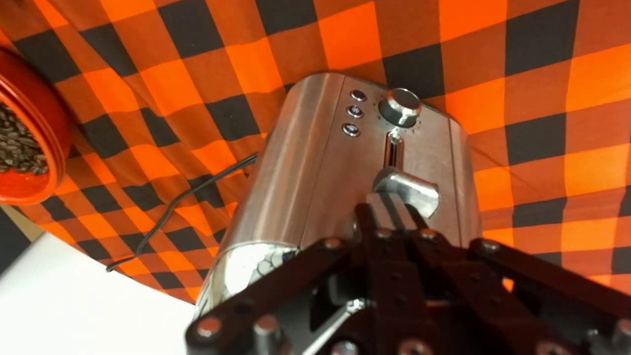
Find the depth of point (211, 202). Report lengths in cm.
approximately 40.9 cm

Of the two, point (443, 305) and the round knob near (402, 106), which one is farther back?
the round knob near (402, 106)

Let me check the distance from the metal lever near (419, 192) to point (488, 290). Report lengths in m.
approximately 0.085 m

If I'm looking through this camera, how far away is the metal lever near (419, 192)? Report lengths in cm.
approximately 17.5 cm

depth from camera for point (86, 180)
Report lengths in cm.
approximately 43.1 cm

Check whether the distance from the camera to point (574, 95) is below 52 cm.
yes

